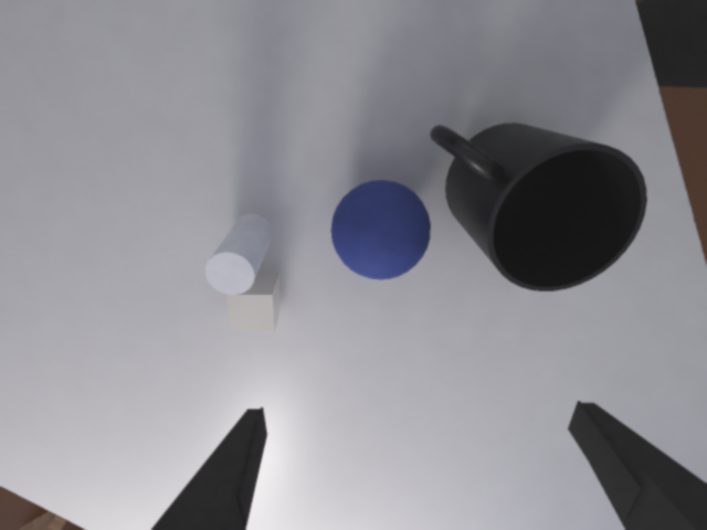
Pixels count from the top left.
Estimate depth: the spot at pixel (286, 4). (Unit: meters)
approx. 0.217 meters
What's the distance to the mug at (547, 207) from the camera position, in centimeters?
approx. 27.1 centimeters
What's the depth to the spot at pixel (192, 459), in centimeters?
approx. 39.8 centimeters
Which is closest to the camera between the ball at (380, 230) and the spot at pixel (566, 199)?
the ball at (380, 230)
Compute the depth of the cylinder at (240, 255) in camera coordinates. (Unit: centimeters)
approx. 21.5 centimeters
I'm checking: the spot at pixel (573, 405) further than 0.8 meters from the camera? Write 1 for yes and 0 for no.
0
